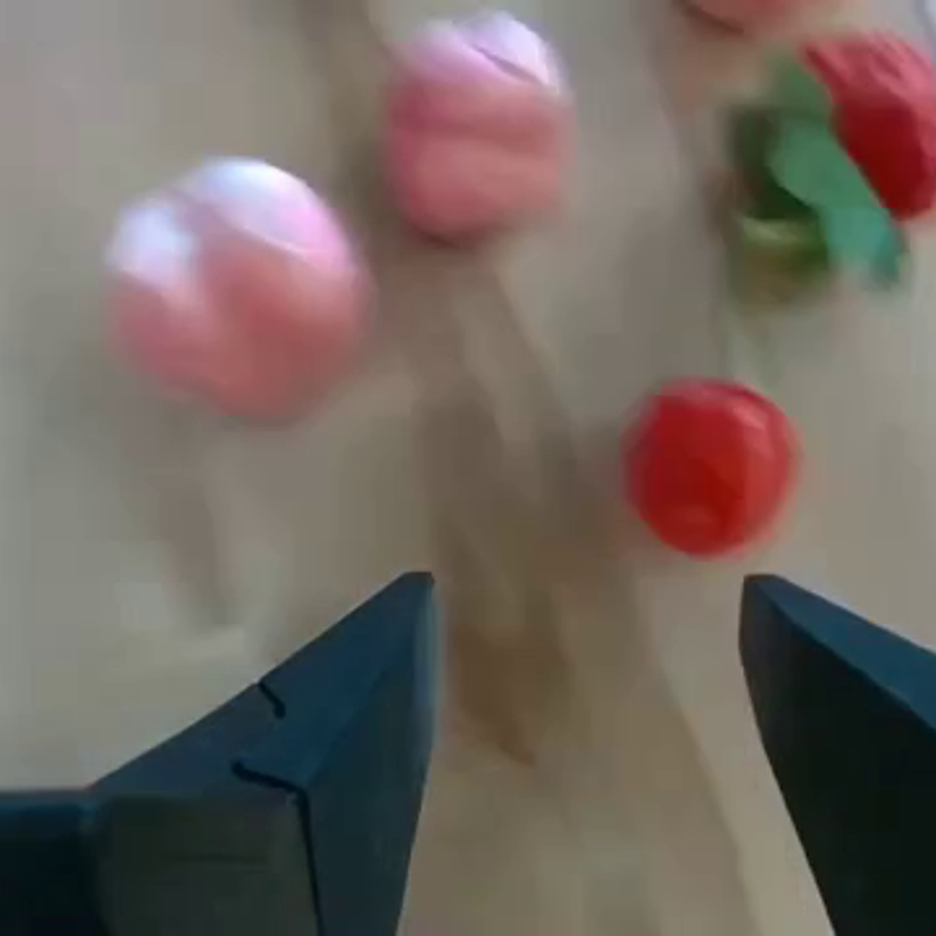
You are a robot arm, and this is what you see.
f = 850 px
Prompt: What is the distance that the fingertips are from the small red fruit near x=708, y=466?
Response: 0.024 m

